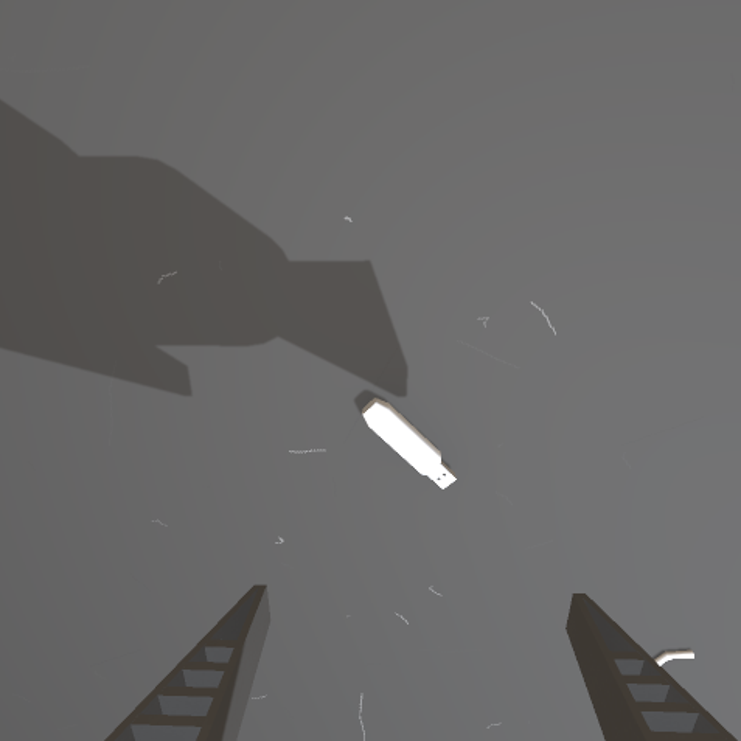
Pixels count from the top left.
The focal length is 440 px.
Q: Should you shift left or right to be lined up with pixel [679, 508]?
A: Right, as far as I can tell.
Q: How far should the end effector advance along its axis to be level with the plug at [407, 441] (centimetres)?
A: 7.4 cm from the fingertips.
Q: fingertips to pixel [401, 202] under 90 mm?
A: no
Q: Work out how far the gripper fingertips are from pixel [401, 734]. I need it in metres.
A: 0.233 m away.
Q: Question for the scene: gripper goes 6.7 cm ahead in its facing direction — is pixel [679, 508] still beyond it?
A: yes
